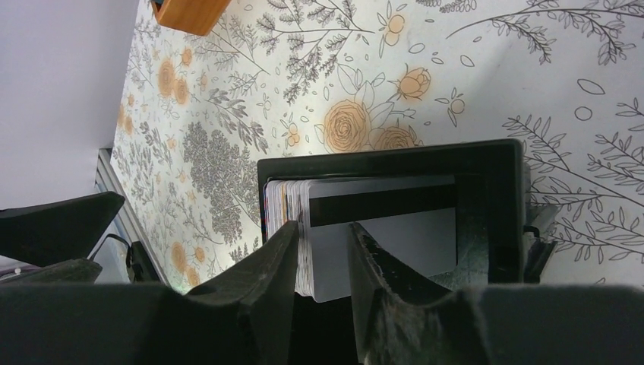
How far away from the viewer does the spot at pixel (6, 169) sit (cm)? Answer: 50.5
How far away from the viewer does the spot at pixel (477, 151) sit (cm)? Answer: 10.3
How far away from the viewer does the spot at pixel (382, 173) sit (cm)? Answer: 12.5
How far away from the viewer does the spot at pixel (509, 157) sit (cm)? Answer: 9.8
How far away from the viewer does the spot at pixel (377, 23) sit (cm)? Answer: 20.3
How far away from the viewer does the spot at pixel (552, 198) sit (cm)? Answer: 15.3
